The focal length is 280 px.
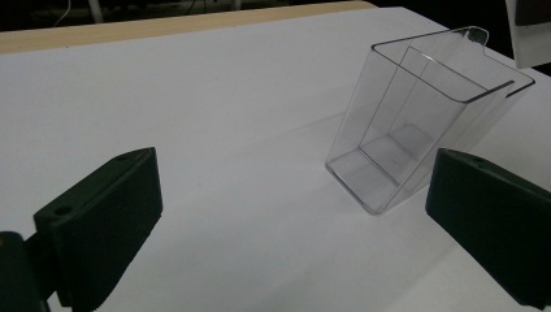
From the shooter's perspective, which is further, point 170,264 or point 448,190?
point 170,264

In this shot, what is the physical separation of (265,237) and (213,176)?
0.059 m

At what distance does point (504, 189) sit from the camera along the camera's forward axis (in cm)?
7.1

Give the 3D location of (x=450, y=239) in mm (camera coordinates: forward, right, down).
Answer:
(201, 125, 60)

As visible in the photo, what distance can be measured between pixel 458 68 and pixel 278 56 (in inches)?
7.55

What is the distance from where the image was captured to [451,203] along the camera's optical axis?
8.6cm

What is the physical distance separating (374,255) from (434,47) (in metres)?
0.151

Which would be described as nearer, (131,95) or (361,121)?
(361,121)

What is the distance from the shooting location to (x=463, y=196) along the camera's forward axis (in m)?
0.083

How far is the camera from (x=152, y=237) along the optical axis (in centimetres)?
16.8

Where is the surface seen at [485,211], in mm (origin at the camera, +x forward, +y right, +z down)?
(77, 58, 15)

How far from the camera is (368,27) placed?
0.457 metres

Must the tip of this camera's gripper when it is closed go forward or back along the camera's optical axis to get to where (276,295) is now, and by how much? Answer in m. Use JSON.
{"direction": "forward", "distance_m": 0.045}

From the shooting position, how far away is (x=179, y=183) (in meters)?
0.196

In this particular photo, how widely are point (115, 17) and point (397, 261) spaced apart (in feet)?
6.046

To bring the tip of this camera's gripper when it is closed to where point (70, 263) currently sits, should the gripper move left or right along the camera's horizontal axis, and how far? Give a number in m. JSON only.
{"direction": "left", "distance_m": 0.051}

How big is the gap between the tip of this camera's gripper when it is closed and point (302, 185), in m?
0.104

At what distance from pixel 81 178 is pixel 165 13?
1.779 meters

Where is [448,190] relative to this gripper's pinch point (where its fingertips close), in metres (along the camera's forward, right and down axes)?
(-0.024, 0.044, 0.009)

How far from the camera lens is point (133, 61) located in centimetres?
28.7

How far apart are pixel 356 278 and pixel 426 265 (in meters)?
0.052

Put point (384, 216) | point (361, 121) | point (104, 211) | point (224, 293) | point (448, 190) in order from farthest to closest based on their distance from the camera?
point (384, 216)
point (361, 121)
point (224, 293)
point (448, 190)
point (104, 211)

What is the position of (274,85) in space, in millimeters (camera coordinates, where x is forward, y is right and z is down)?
(298, -1, -75)

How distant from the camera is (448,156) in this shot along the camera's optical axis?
86mm

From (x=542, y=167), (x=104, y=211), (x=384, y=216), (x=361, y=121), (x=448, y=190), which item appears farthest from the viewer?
(x=542, y=167)

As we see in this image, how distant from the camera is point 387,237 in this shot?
19.4 centimetres

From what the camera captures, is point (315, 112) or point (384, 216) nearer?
point (384, 216)
